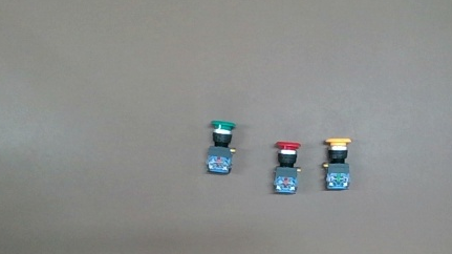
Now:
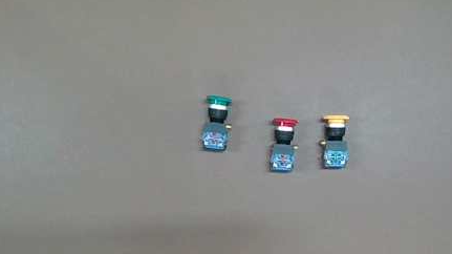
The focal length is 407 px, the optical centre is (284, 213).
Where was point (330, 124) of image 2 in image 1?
[333, 147]
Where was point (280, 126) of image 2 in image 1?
[283, 149]
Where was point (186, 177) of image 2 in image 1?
[191, 200]
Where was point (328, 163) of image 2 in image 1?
[331, 185]
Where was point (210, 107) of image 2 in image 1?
[214, 132]
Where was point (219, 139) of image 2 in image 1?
[224, 162]
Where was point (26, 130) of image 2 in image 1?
[36, 155]
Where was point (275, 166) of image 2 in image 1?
[278, 188]
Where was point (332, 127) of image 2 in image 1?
[335, 150]
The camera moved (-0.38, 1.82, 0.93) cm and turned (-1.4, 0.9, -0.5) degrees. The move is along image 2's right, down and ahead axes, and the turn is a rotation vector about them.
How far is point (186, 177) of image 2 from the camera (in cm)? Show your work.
Same point in image 1: (191, 200)
Lens distortion: small
Without the rotation = (191, 200) rotated by (1.4, -0.9, 0.5) degrees = (184, 189)
Disparity in y = 189 - 177 = 12 px
Pixels from centre = 189 - 213 = -24 px
Depth = (focal length · move down - pixels from centre · move ahead) / disparity = (407 · 1.82 - (-24) · 0.93) / 12 = (740.74 - (-22.32)) / 12 = 763.06 / 12 = 63.6 cm
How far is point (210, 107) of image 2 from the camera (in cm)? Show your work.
Same point in image 1: (214, 132)
Lens distortion: small
Without the rotation = (214, 132) rotated by (1.4, -0.9, 0.5) degrees = (208, 121)
Disparity in y = 121 - 107 = 14 px
Pixels from centre = 121 - 213 = -92 px
Depth = (focal length · move down - pixels from centre · move ahead) / disparity = (407 · 1.82 - (-92) · 0.93) / 14 = (740.74 - (-85.56)) / 14 = 826.3 / 14 = 59.0 cm
